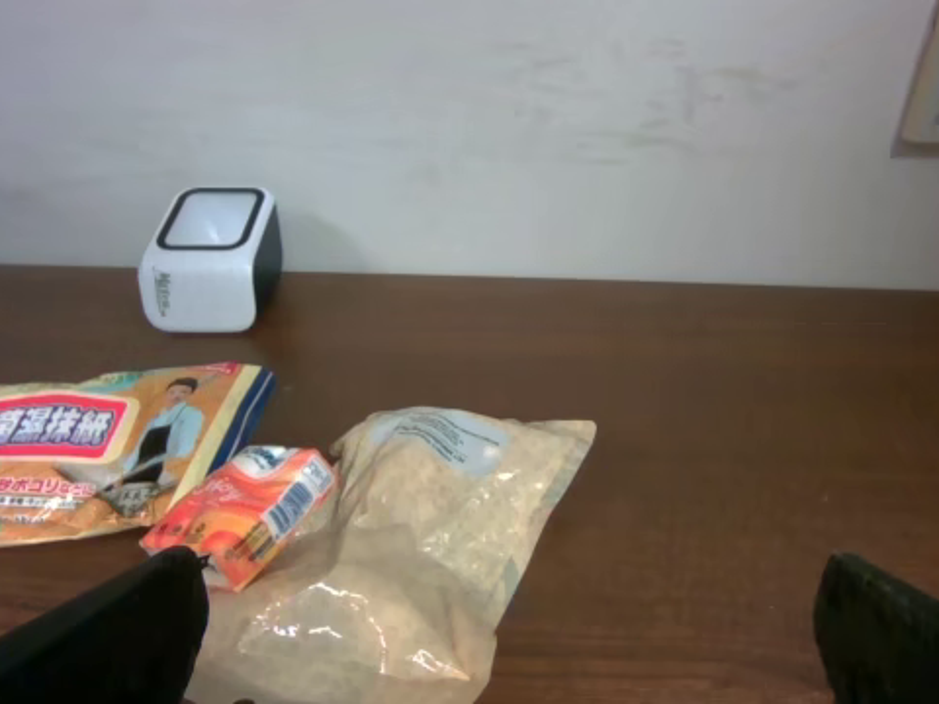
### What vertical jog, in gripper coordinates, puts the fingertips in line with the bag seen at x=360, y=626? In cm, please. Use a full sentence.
The up/down move of the end effector in its own frame that lines it up with the bag seen at x=360, y=626 is 12.6 centimeters down.

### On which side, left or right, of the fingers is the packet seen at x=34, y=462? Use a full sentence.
Relative to my fingers, the packet seen at x=34, y=462 is on my left.

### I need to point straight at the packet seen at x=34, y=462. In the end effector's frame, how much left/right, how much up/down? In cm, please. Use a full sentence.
To line the gripper up with the packet seen at x=34, y=462 in its own frame, it should move 24.8 centimeters to the left and 11.8 centimeters down.

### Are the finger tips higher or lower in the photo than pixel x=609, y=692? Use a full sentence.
The finger tips are higher in the photo.

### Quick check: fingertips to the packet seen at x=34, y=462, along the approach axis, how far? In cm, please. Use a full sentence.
The axial distance from the jaws to the packet seen at x=34, y=462 is 19.9 centimeters.

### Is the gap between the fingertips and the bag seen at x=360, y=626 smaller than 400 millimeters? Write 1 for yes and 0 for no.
1

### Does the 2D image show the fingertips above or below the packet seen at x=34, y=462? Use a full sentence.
The fingertips appear below the packet seen at x=34, y=462 in the 2D image.

